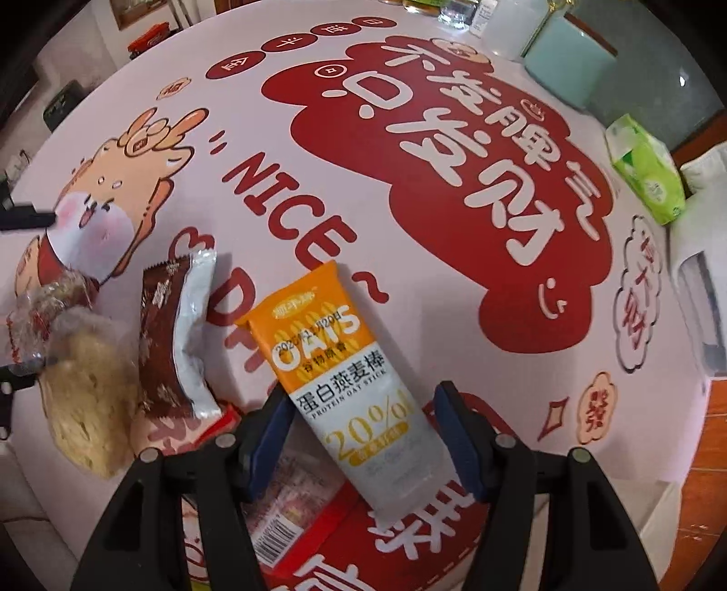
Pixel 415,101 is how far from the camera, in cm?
16.6 cm
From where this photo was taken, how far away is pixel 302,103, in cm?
15.4 cm
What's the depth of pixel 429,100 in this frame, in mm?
168 mm
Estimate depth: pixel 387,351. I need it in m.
0.127 m
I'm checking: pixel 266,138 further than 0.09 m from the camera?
yes
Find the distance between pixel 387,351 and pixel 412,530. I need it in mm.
98 mm
